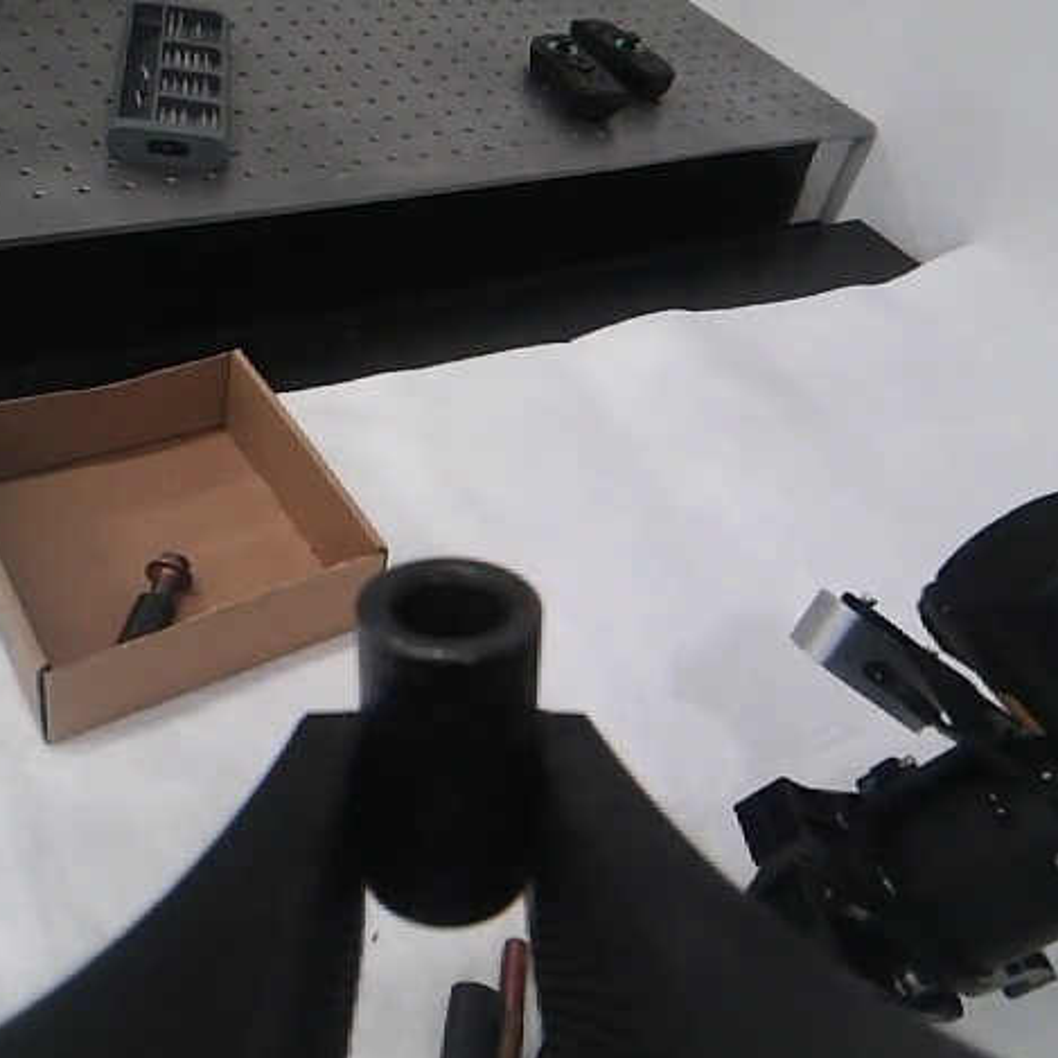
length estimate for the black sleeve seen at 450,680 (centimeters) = 4
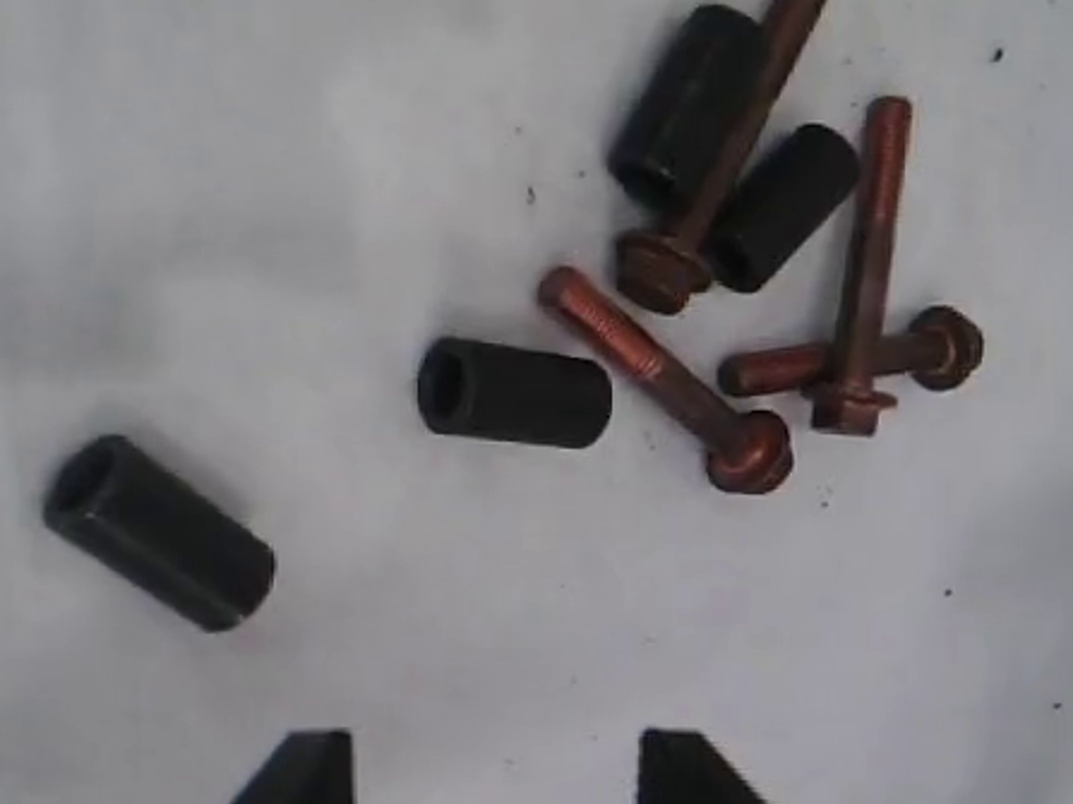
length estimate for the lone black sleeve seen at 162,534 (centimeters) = 4
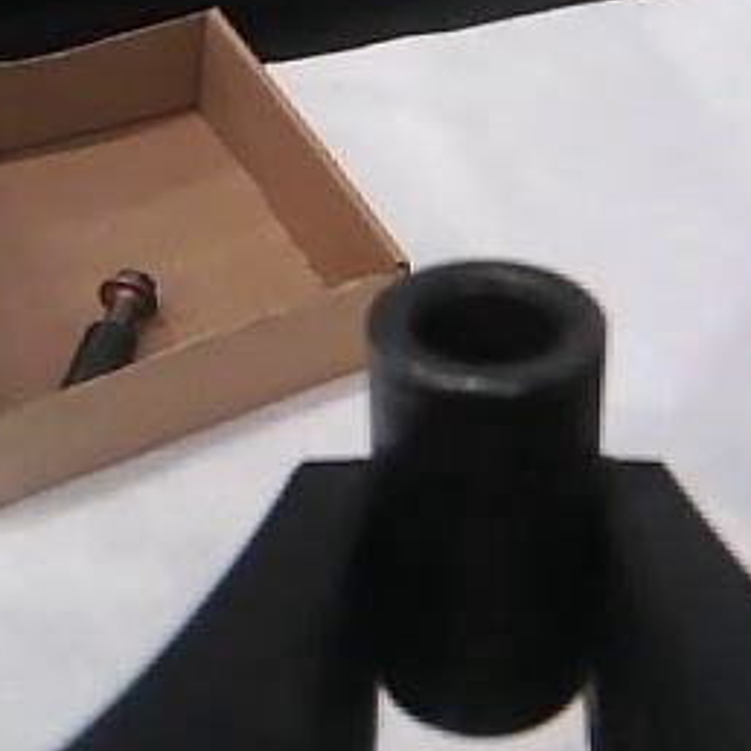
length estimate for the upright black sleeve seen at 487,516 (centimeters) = 4
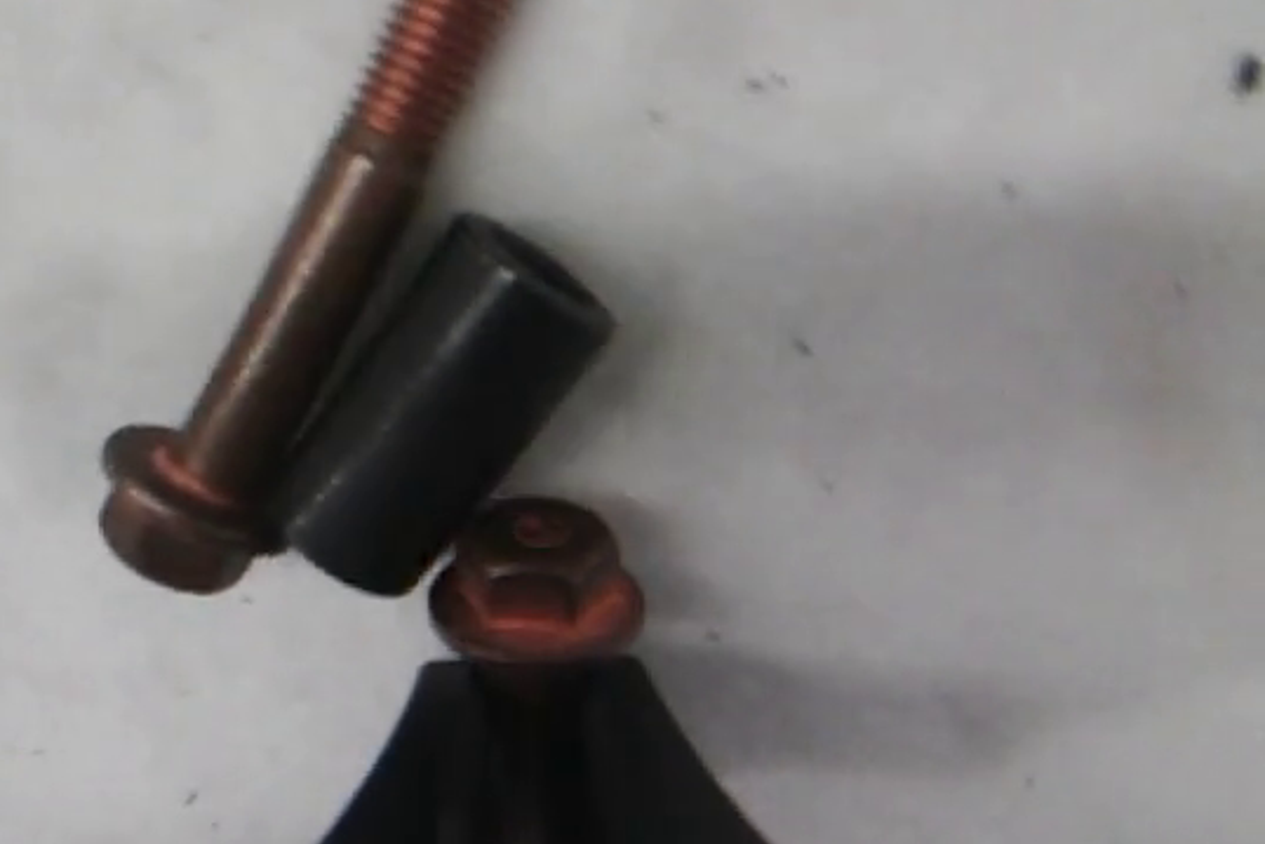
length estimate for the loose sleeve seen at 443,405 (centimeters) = 4
